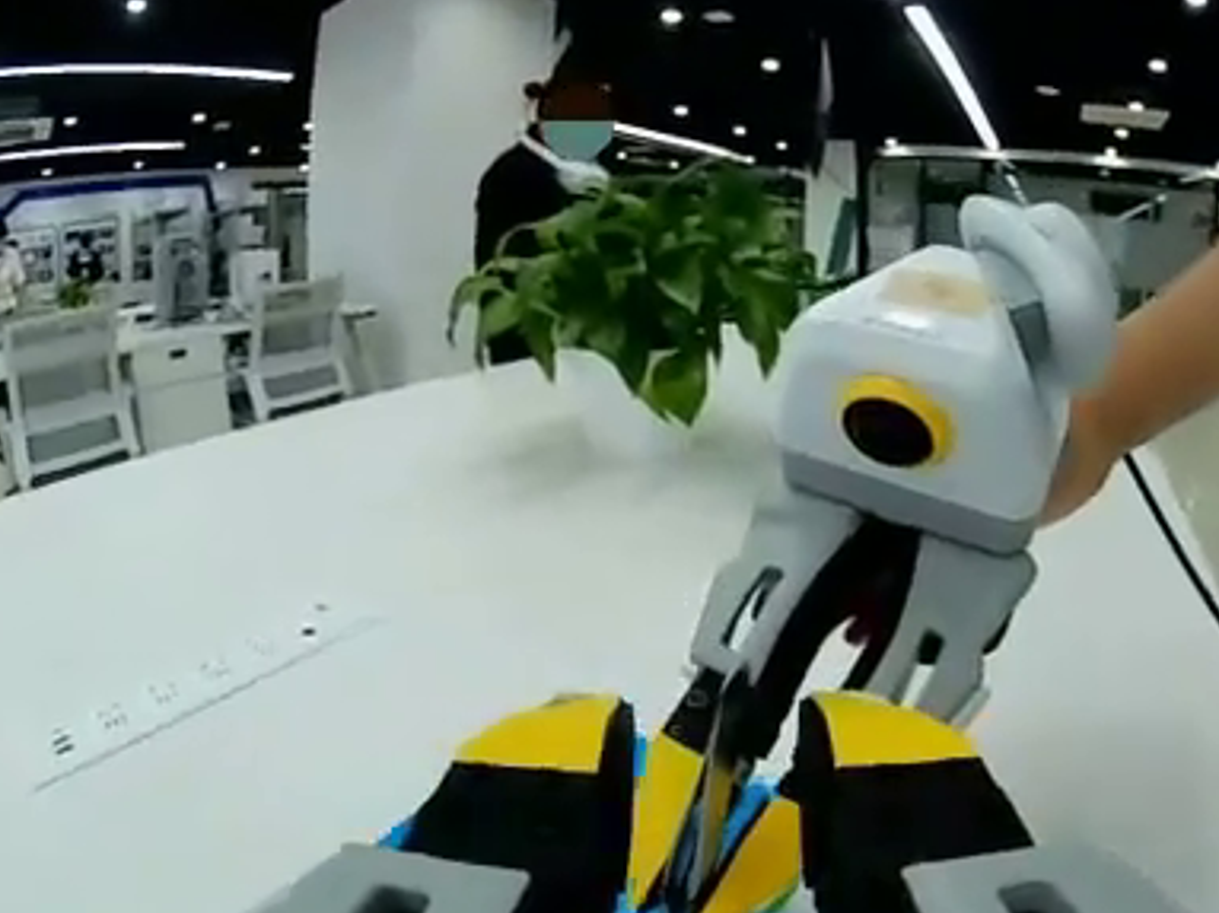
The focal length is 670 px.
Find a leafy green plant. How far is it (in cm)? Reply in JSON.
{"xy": [650, 265], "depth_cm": 64.2}
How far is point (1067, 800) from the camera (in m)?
0.245
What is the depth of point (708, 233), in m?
0.695
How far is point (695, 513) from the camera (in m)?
0.611
